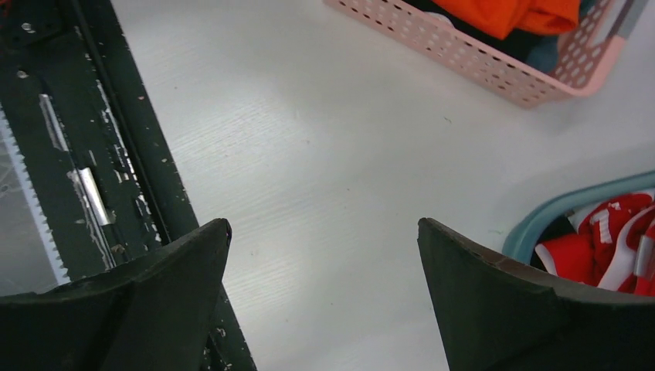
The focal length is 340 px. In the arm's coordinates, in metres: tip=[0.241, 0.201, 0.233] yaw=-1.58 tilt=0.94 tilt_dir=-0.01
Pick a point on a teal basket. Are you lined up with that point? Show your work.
Teal basket: pixel (571, 205)
Spot straight below the gripper: (325, 212)
Gap right in the image ≈ 0.215 m
Gap up in the image ≈ 0.007 m
Image right, in the arm's axes = (cos(yaw), sin(yaw)) = (cos(-1.58), sin(-1.58)) = (-0.009, -1.000)
Image up, in the arm's axes = (-sin(yaw), cos(yaw)) = (1.000, -0.009)
Move = gap right × image right + gap up × image up = 0.215 × (-0.009, -1.000) + 0.007 × (1.000, -0.009) = (0.005, -0.215) m
Goal = tip + move = (0.241, 0.201) + (0.005, -0.215) = (0.246, -0.014) m
Length of the move = √(0.005² + (-0.215)²) = 0.215 m
Lined up (within 0.02 m)? 0.215 ≥ 0.02, so no
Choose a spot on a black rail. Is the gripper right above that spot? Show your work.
Black rail: pixel (116, 154)
Spot straight below the gripper: (325, 212)
Gap right in the image ≈ -0.242 m
Gap up in the image ≈ 0.066 m
Image right, in the arm's axes = (cos(yaw), sin(yaw)) = (cos(-1.58), sin(-1.58)) = (-0.009, -1.000)
Image up, in the arm's axes = (-sin(yaw), cos(yaw)) = (1.000, -0.009)
Move = gap right × image right + gap up × image up = -0.242 × (-0.009, -1.000) + 0.066 × (1.000, -0.009) = (0.068, 0.241) m
Goal = tip + move = (0.241, 0.201) + (0.068, 0.241) = (0.309, 0.442) m
Length of the move = √(0.068² + 0.241²) = 0.250 m
Lined up (within 0.02 m)? 0.250 ≥ 0.02, so no
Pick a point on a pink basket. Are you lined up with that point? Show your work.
Pink basket: pixel (463, 54)
Spot straight below the gripper: (325, 212)
Gap right in the image ≈ 0.137 m
Gap up in the image ≈ 0.155 m
Image right, in the arm's axes = (cos(yaw), sin(yaw)) = (cos(-1.58), sin(-1.58)) = (-0.009, -1.000)
Image up, in the arm's axes = (-sin(yaw), cos(yaw)) = (1.000, -0.009)
Move = gap right × image right + gap up × image up = 0.137 × (-0.009, -1.000) + 0.155 × (1.000, -0.009) = (0.154, -0.138) m
Goal = tip + move = (0.241, 0.201) + (0.154, -0.138) = (0.395, 0.063) m
Length of the move = √(0.154² + (-0.138)²) = 0.207 m
Lined up (within 0.02 m)? 0.207 ≥ 0.02, so no
